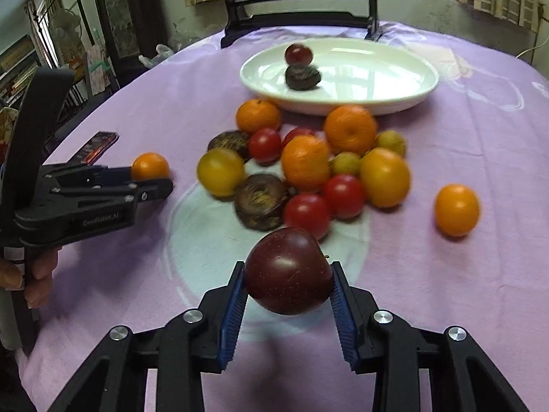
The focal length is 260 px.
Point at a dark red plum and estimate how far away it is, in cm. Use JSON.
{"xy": [289, 270], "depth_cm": 9.7}
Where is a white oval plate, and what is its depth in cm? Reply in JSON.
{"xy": [391, 88], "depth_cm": 28.0}
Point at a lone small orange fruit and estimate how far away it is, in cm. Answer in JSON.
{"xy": [456, 210], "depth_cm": 14.0}
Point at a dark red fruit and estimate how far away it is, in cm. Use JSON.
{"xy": [298, 54], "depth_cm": 32.1}
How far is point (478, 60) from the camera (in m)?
0.336
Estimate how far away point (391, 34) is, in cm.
45.2
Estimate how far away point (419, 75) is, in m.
0.280
